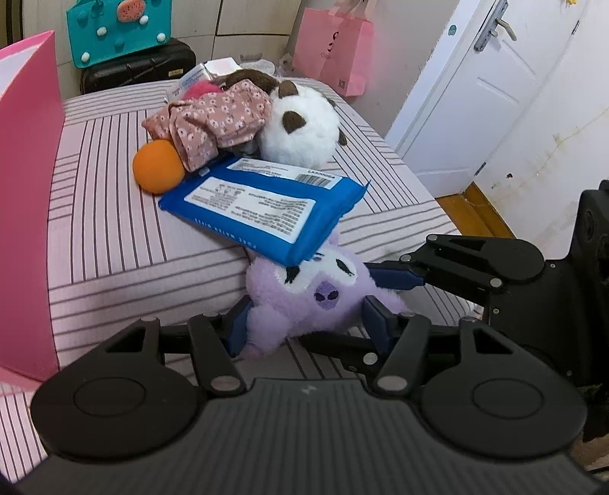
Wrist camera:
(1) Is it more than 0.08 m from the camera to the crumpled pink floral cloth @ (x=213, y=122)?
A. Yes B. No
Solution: A
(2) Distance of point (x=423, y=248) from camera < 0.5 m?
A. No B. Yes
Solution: B
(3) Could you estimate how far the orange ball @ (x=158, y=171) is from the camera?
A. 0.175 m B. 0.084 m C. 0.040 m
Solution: A
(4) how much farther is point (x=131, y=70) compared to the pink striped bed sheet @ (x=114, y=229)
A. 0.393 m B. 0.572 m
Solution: A
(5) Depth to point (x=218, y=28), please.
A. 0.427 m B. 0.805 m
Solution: B
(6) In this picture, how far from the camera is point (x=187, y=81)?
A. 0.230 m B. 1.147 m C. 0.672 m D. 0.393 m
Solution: A
